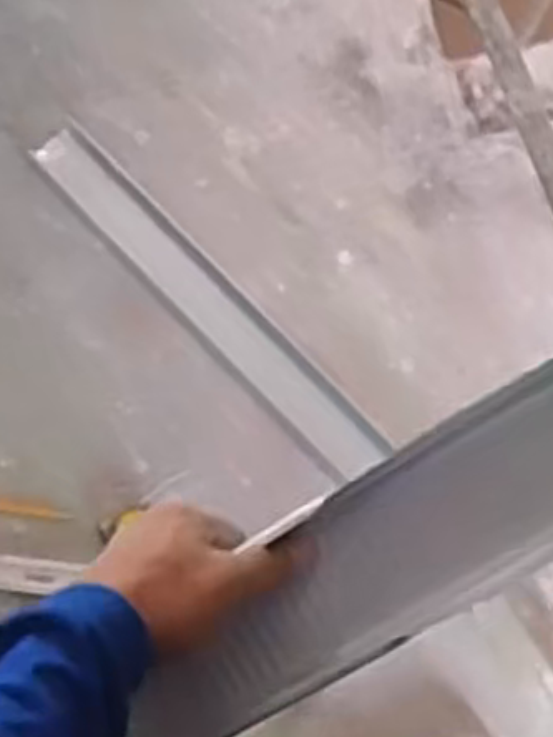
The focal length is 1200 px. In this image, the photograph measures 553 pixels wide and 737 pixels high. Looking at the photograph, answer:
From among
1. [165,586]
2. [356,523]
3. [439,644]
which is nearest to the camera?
[165,586]

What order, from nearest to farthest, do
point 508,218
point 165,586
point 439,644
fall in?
point 165,586 → point 439,644 → point 508,218

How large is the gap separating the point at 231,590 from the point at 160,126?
0.989m

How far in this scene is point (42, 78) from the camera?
1455 mm

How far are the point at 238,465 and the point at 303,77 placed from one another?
48.2cm

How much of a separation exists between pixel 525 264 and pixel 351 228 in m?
0.203

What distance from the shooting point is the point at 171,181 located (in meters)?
1.417

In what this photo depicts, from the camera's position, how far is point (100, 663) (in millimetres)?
476

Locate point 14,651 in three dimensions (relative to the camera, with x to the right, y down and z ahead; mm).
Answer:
(-106, 115, 477)

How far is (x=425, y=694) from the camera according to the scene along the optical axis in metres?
1.258

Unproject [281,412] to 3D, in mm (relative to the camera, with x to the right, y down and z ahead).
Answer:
(5, 49, 1332)

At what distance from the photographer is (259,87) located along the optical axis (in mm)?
1460

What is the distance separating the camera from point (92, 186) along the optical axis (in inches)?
55.38

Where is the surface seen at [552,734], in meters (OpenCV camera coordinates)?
(0.286, 0.380, 1.246)

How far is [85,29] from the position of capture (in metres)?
1.472

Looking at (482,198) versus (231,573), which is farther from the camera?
(482,198)

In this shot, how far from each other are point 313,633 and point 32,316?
84.1 cm

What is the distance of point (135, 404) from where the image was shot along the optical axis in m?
1.338

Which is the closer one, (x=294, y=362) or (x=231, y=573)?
(x=231, y=573)

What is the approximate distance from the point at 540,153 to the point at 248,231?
51.4 centimetres

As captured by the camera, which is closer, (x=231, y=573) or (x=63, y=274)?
(x=231, y=573)

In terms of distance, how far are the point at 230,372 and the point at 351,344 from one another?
14.6 cm

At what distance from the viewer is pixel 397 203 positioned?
1.431m
